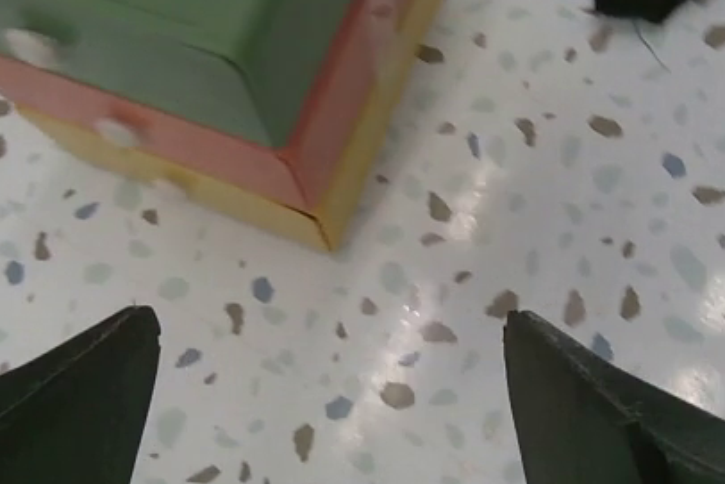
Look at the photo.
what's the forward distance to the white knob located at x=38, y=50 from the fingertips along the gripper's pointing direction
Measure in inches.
It's 5.4 in.
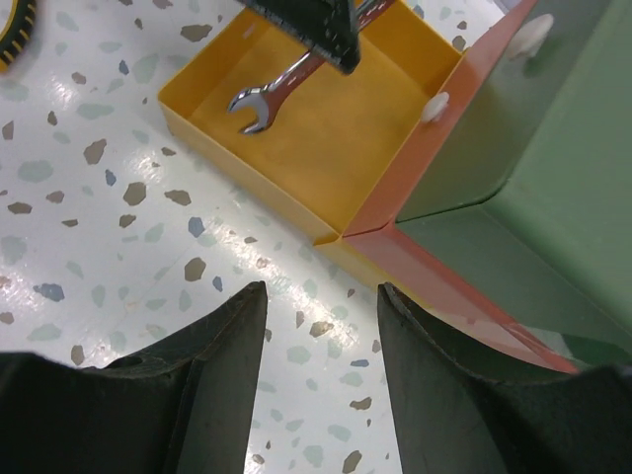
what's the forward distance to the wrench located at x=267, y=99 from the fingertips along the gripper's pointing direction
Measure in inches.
It's 5.3 in.
